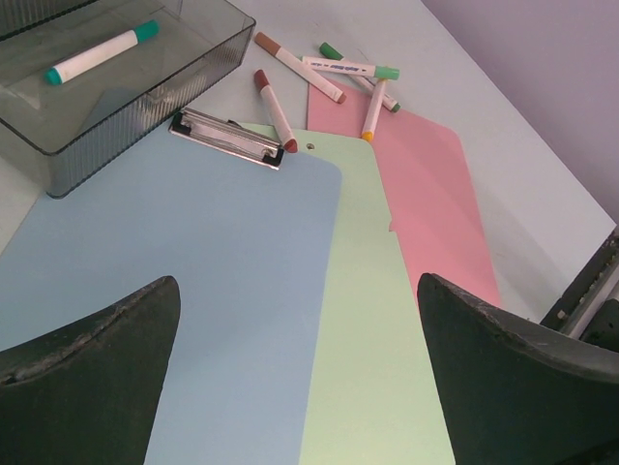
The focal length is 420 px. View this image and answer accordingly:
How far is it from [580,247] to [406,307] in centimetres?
34.1

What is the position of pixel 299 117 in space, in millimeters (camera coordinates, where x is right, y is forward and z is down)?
(-11, 438, -121)

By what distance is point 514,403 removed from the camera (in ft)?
0.272

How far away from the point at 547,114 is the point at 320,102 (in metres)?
0.441

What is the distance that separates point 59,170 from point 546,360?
0.280 m

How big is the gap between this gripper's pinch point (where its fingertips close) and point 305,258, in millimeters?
192

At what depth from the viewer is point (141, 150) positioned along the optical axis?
328 millimetres

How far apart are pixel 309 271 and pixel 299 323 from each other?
0.044m

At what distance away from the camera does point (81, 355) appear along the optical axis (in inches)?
3.27

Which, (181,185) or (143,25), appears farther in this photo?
(143,25)

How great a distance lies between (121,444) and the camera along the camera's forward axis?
0.101 meters

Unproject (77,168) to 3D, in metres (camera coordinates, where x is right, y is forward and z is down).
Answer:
(-0.157, 0.276, -0.043)

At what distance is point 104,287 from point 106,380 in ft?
0.642

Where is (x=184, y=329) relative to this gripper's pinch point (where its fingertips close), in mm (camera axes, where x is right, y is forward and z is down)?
(-79, 127, 47)

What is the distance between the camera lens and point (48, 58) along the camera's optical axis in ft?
1.076

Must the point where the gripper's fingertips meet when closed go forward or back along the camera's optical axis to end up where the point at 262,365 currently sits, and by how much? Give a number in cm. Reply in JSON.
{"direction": "forward", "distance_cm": 13.8}

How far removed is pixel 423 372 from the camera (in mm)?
340

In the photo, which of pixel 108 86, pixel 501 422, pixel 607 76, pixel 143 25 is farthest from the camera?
pixel 607 76

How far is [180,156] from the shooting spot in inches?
13.36

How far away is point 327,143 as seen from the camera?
0.413 meters

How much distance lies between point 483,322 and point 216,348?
0.710ft

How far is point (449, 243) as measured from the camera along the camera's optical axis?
1.428 ft

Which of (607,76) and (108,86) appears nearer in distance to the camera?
(108,86)

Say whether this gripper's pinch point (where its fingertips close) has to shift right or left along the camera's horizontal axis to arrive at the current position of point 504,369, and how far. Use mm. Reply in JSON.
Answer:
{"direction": "right", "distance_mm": 45}

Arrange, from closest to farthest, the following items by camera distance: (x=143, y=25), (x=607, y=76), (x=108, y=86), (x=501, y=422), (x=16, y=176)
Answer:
(x=501, y=422), (x=16, y=176), (x=108, y=86), (x=143, y=25), (x=607, y=76)

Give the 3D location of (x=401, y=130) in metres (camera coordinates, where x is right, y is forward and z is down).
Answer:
(0.111, 0.502, -0.123)

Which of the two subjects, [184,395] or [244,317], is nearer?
[184,395]
